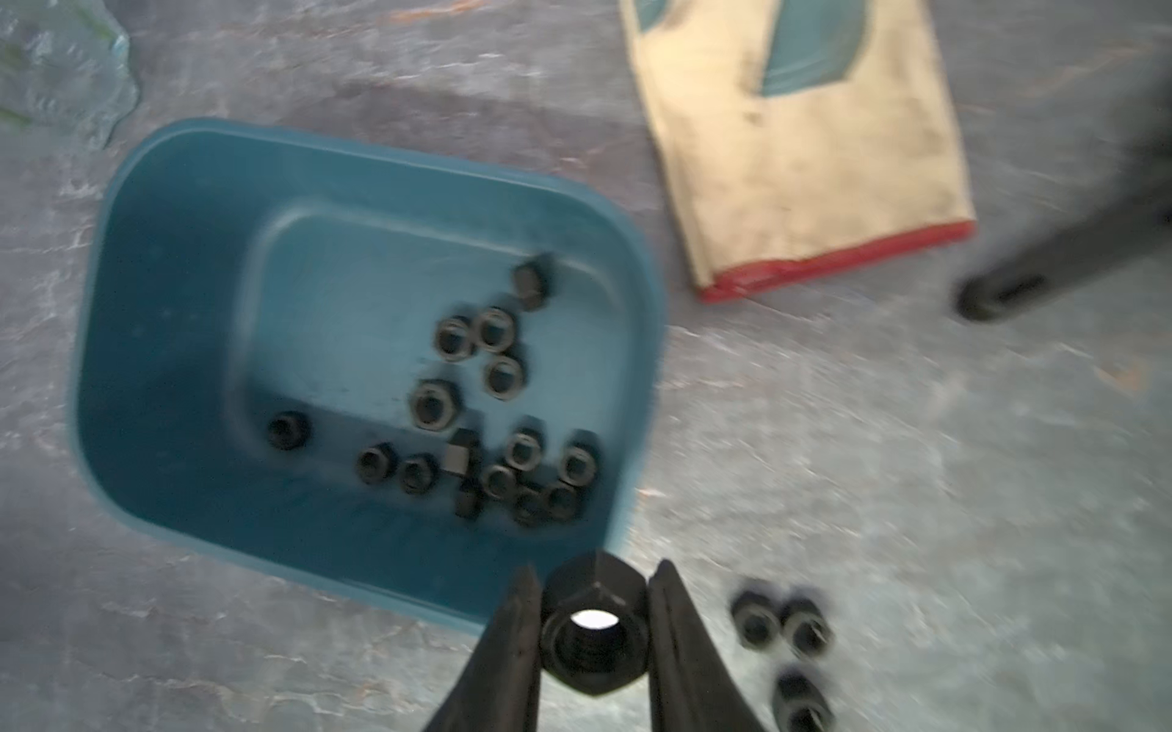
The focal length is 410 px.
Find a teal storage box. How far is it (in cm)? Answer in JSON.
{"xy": [287, 255], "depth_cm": 22.7}
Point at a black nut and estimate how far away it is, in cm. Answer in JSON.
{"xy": [592, 644], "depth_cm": 8.9}
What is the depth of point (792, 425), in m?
0.20
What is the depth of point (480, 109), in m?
0.22
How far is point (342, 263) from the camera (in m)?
0.22
